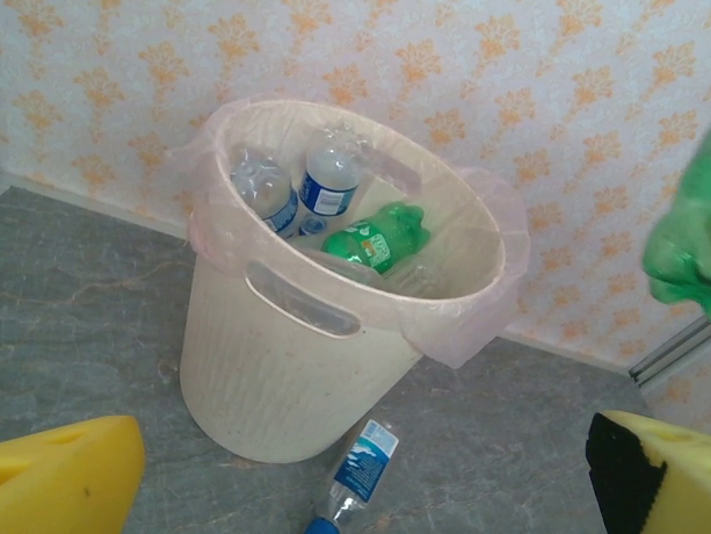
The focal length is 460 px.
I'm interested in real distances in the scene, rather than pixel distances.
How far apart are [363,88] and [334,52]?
0.183 ft

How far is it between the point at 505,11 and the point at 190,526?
0.63 metres

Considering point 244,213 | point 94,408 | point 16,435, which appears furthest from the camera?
point 94,408

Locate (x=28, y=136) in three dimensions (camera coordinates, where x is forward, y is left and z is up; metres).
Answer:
(0.616, 0.445, 0.178)

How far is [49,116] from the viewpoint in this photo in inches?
23.54

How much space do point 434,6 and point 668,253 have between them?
18.40 inches

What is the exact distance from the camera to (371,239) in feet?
1.44

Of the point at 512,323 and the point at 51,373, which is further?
the point at 512,323

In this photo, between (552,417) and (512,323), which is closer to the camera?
(552,417)

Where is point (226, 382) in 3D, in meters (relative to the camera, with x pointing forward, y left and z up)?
(0.406, 0.115, -0.103)

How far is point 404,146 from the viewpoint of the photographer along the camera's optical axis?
0.49 metres

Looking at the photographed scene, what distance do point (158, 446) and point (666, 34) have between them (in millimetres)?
727

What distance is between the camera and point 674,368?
0.88 metres

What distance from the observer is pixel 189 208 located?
27.13 inches

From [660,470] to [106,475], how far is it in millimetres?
94

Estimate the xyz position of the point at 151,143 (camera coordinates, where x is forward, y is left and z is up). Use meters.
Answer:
(0.622, 0.279, 0.169)

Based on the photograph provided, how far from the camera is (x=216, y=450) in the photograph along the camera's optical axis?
0.47 m

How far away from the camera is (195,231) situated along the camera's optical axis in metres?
0.36

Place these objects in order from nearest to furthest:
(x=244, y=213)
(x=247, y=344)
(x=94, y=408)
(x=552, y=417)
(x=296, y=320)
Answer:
(x=244, y=213) → (x=296, y=320) → (x=247, y=344) → (x=94, y=408) → (x=552, y=417)

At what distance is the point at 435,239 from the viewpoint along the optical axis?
1.613 ft

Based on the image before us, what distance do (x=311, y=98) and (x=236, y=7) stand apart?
131 mm

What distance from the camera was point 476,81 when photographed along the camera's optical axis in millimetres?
569

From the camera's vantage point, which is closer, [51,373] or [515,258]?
[515,258]
